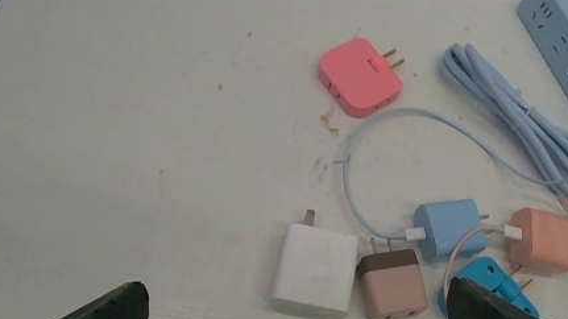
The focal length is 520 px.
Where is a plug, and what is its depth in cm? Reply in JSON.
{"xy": [359, 74], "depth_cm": 43.8}
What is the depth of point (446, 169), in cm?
43.0
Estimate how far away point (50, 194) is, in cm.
37.9
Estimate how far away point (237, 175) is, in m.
0.404
